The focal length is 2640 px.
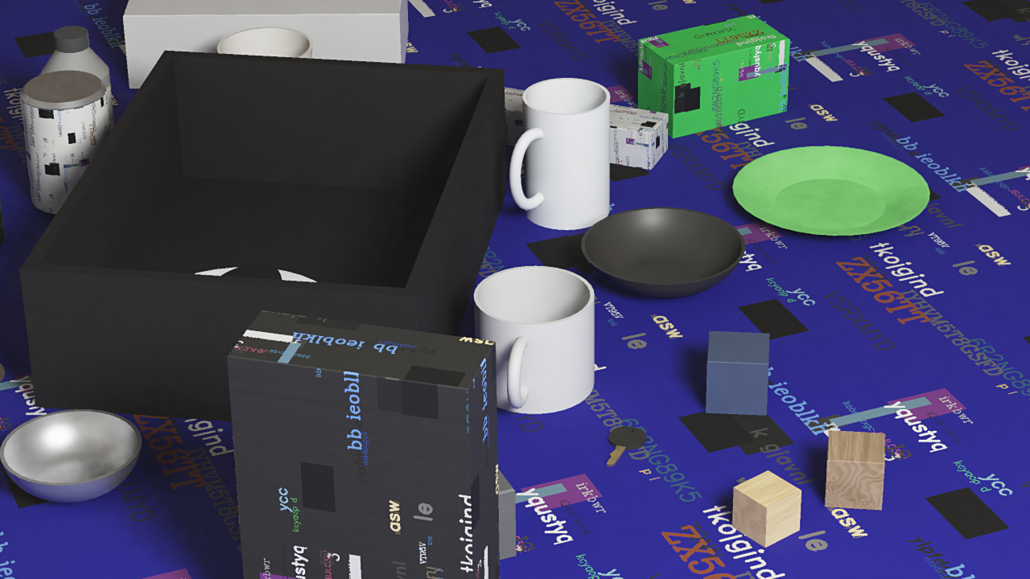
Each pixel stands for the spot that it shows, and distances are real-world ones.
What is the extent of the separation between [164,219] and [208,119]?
0.103m

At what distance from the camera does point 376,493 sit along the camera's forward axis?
5.482 ft

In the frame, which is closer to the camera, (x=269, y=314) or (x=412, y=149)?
(x=269, y=314)

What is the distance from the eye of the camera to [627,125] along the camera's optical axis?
2.351 meters

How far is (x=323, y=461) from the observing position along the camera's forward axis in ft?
5.481

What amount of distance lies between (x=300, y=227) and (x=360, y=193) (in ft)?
0.261

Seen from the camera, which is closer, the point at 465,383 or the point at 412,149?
the point at 465,383

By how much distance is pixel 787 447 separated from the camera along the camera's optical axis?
6.415 feet

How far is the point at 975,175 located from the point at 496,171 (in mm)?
431

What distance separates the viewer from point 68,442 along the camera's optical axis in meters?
1.950

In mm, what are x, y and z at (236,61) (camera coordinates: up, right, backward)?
(197, -240, -2285)

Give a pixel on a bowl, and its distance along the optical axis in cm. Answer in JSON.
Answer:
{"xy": [663, 251], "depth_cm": 221.1}

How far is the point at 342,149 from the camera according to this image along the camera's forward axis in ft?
7.580

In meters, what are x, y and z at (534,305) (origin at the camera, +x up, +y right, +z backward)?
(-0.012, 0.015, -2.055)

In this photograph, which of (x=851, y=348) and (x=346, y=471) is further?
(x=851, y=348)

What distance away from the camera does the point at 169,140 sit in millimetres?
2296

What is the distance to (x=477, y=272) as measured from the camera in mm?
2188

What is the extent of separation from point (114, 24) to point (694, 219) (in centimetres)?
73.6
